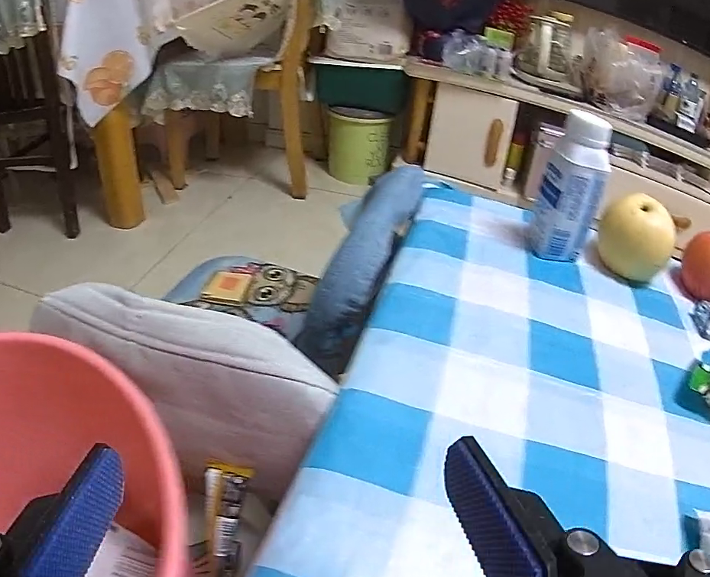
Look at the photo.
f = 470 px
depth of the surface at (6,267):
106.1 cm
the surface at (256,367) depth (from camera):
26.0 cm
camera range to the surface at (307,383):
26.1 cm
